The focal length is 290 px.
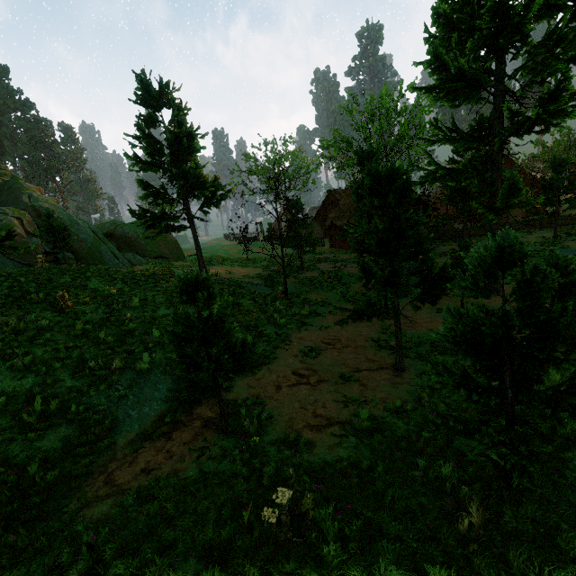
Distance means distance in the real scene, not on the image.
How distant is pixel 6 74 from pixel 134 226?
69787 mm

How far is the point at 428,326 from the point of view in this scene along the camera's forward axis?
13102mm

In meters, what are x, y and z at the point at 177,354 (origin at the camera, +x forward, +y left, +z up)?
(6.19, 2.37, -1.42)

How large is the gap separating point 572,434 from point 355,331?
8062 millimetres

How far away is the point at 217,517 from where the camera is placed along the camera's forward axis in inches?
158

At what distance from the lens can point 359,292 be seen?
702 inches

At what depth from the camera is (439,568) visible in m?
3.17

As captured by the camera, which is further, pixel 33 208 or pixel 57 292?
pixel 33 208

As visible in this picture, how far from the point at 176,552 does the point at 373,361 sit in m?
7.62

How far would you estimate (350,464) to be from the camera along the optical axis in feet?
16.2

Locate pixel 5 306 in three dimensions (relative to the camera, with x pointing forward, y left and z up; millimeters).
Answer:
(10234, 10026, -656)

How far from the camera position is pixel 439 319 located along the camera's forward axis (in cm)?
1397

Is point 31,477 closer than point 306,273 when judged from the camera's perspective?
Yes

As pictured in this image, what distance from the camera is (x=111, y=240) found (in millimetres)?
29438

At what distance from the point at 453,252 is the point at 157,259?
28.4m

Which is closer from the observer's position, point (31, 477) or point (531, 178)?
point (31, 477)

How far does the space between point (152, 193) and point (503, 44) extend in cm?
1879

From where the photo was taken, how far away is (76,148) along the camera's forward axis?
71.7 meters

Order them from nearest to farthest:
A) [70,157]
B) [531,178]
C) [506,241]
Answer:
[506,241]
[531,178]
[70,157]

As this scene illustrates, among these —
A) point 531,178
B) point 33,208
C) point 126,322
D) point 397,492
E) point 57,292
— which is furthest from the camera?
point 531,178

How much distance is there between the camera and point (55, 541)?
411cm

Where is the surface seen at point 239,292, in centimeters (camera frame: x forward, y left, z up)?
(1647, 275, -28)

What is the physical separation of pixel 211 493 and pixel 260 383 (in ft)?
13.1
